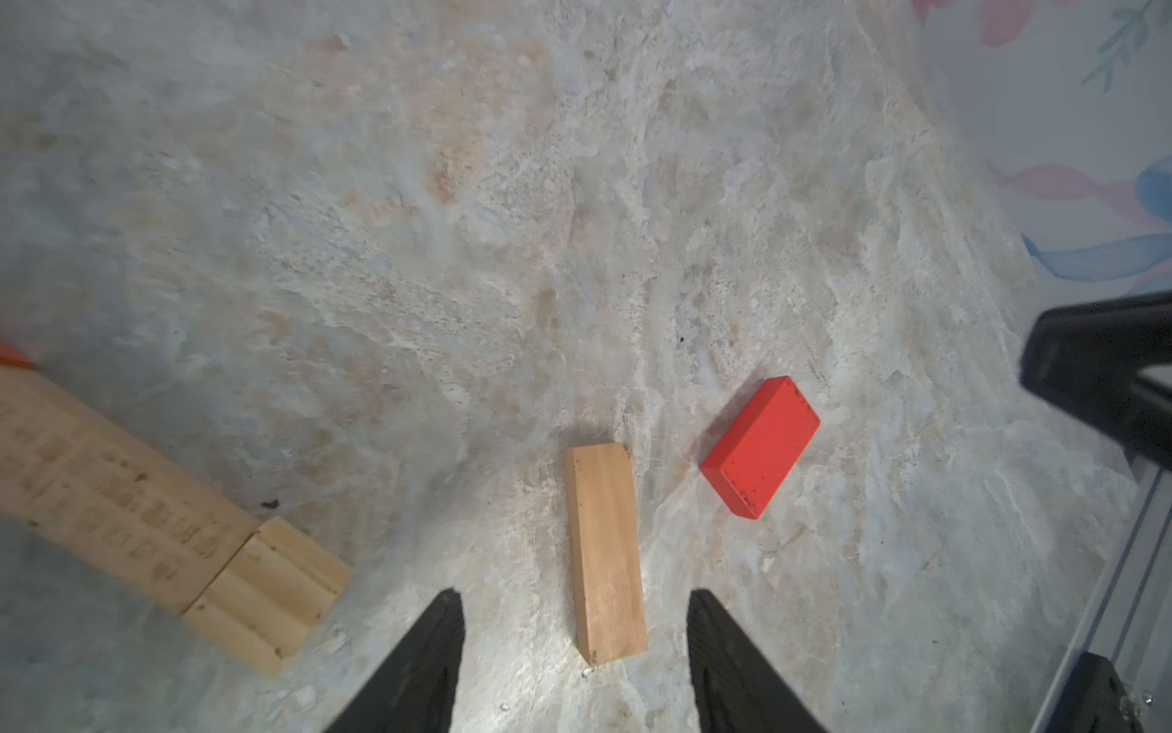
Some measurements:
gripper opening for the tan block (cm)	2.7
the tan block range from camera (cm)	16.0
